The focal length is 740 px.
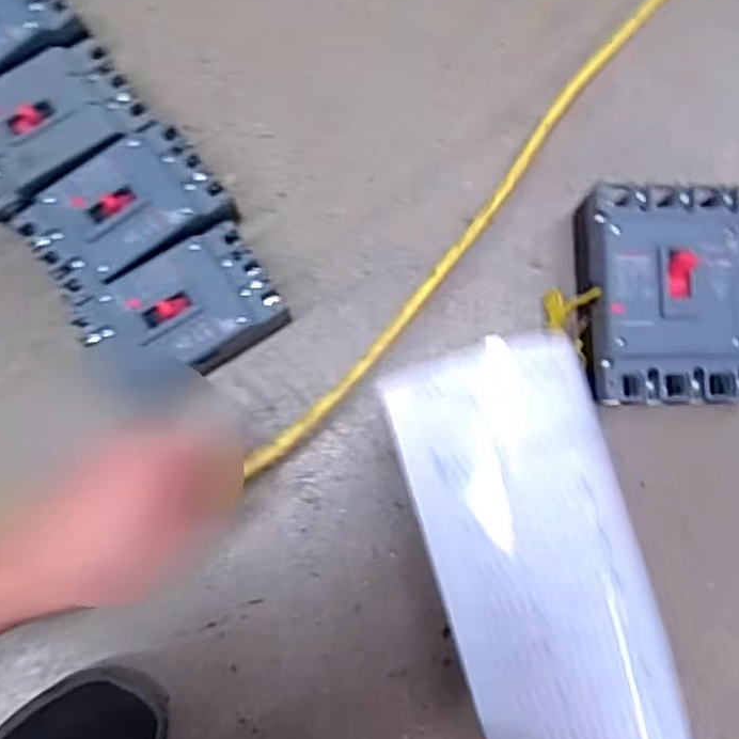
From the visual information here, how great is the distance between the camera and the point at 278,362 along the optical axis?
1.943ft

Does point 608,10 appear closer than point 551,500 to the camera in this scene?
No

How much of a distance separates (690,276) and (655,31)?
239 millimetres

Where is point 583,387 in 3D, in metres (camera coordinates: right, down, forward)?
(0.153, 0.012, 0.508)

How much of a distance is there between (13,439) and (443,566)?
33.8cm

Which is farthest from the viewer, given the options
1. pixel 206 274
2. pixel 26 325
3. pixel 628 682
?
pixel 26 325

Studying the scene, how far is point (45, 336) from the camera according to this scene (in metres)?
0.590

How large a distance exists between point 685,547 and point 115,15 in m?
0.618

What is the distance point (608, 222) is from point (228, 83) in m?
0.320

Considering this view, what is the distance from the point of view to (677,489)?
57.4cm

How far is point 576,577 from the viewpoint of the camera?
469mm

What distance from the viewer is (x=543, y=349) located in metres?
0.495

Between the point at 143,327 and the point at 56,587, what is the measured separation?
203mm

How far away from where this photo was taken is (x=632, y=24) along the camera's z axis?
0.607 meters

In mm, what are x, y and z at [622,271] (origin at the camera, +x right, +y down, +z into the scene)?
(185, -71, 519)

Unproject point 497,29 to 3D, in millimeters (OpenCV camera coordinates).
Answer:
(110, -285, 611)

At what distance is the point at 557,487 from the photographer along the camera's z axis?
0.478m

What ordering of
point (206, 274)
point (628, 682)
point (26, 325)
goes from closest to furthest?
point (628, 682) < point (206, 274) < point (26, 325)

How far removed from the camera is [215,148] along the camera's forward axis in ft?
1.974

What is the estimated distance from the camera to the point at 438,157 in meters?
0.605

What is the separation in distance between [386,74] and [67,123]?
246 mm

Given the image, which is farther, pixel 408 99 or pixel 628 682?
pixel 408 99

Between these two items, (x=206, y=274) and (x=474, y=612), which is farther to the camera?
(x=206, y=274)
